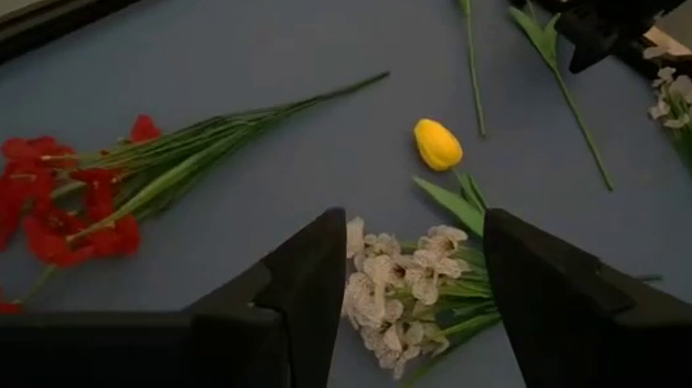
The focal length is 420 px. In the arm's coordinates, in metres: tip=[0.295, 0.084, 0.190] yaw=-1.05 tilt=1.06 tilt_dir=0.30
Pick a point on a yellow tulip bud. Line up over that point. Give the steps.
Yellow tulip bud: pixel (439, 147)
Going straight down, the gripper lands at: (285, 374)
Gap right in the image ≈ 0.100 m
Gap up in the image ≈ 0.176 m
Image right, in the arm's axes = (cos(yaw), sin(yaw)) = (cos(-1.05), sin(-1.05)) = (0.498, -0.867)
Image up, in the arm's axes = (-sin(yaw), cos(yaw)) = (0.867, 0.498)
Move = gap right × image right + gap up × image up = 0.100 × (0.498, -0.867) + 0.176 × (0.867, 0.498) = (0.202, 0.001) m
Goal = tip + move = (0.295, 0.084) + (0.202, 0.001) = (0.497, 0.085) m
Length of the move = √(0.202² + 0.001²) = 0.202 m
Already lined up (within 0.02 m)? 0.202 ≥ 0.02, so no
